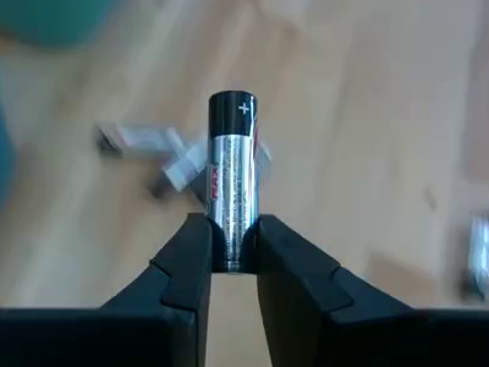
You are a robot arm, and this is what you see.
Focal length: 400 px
From end to end, how long is the silvery-grey battery at [234, 140]? Tell me briefly.

The longest measurement of the silvery-grey battery at [234, 140] is around 1.7in.

Quick check: width of the silvery-grey battery at [234, 140]? Tell me briefly.

For the silvery-grey battery at [234, 140], the width is 0.5in.

